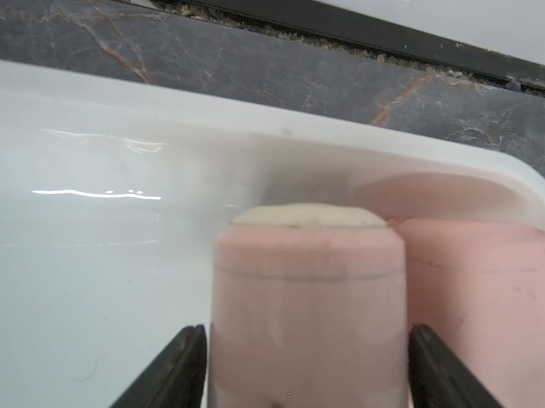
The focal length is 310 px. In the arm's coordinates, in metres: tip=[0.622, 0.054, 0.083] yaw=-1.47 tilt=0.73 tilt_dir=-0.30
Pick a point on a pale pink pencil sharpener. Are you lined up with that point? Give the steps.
Pale pink pencil sharpener: at (307, 273)
Going straight down, the gripper lands at: (307, 341)
Error right in the picture ~ -0.009 m
Error up in the picture ~ 0.022 m
Picture right, in the arm's axes = (cos(yaw), sin(yaw)) = (cos(-1.47), sin(-1.47)) = (0.101, -0.995)
Picture up, in the arm's axes = (-sin(yaw), cos(yaw)) = (0.995, 0.101)
Move = error right * picture right + error up * picture up = -0.009 * (0.101, -0.995) + 0.022 * (0.995, 0.101) = (0.021, 0.011) m
New position = tip + move = (0.622, 0.054) + (0.021, 0.011) = (0.643, 0.065) m
Distance to move = sqrt(0.021**2 + 0.011**2) = 0.024 m
Lined up (within 0.02 m)? 0.024 >= 0.02, so no
